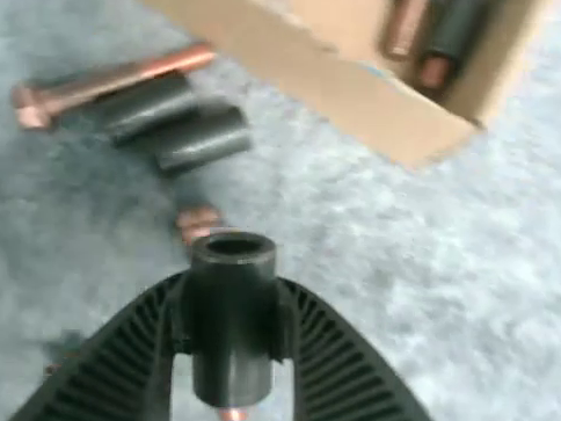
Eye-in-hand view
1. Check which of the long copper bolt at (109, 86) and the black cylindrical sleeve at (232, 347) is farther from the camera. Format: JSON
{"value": "long copper bolt"}
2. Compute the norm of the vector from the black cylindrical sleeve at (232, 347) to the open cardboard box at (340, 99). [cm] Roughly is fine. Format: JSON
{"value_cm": 10}
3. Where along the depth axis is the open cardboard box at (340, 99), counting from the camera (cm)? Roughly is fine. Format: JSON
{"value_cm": 19}
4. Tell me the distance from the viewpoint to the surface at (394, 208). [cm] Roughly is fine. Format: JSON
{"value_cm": 21}
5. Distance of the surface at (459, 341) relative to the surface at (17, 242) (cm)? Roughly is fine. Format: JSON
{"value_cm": 16}
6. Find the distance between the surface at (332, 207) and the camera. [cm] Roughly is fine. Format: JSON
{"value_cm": 20}
